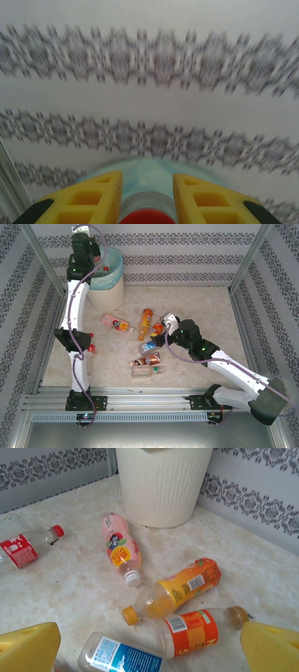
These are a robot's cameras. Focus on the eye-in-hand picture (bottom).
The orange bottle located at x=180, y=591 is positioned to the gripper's right.
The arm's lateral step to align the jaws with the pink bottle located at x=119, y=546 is six centimetres to the left.
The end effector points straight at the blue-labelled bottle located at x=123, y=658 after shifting three centimetres to the left and fifteen centimetres down.
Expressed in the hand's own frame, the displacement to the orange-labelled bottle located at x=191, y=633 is six centimetres to the right, fourteen centimetres down and thirteen centimetres forward.
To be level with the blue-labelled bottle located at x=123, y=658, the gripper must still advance ten centimetres.
